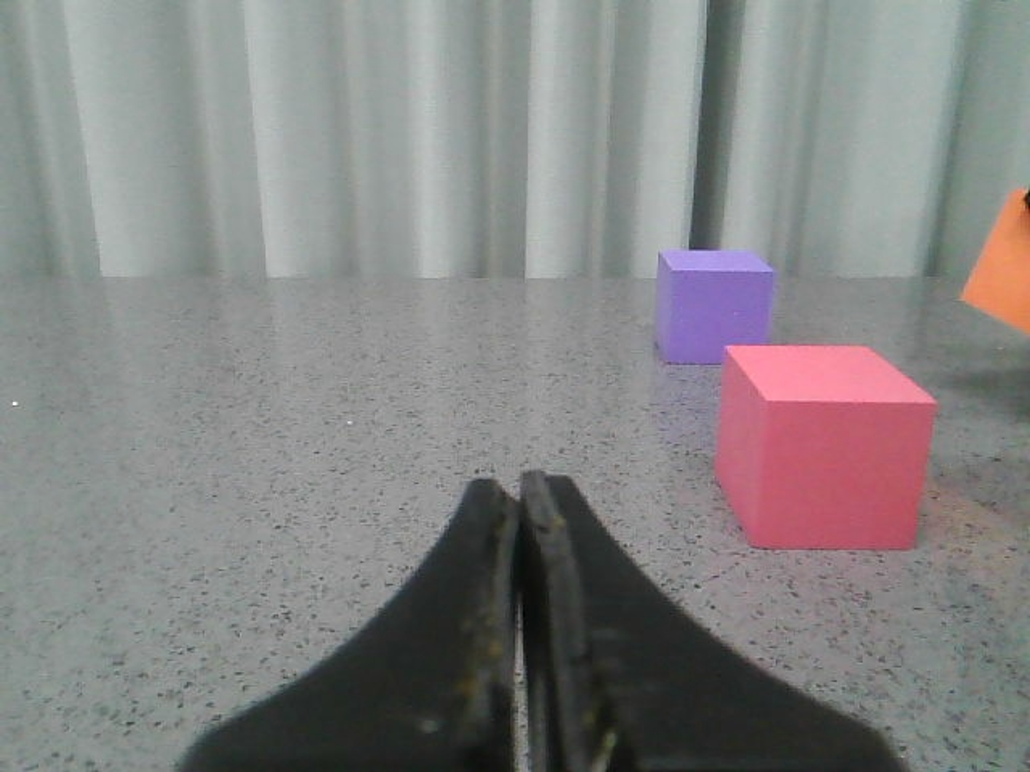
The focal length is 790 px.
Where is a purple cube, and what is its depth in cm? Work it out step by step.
Location: (713, 304)
Edge pixels: (713, 362), (716, 251)
Size in the image = sqrt((716 - 713)**2 + (362 - 251)**2) = 111 px
Real size ~ 7.3 cm
Depth = focal length * real size / size in the image = 790 * 7.3 / 111 = 52.0 cm
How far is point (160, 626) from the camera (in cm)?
25.5
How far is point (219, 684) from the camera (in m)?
0.231
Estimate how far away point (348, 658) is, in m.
0.067
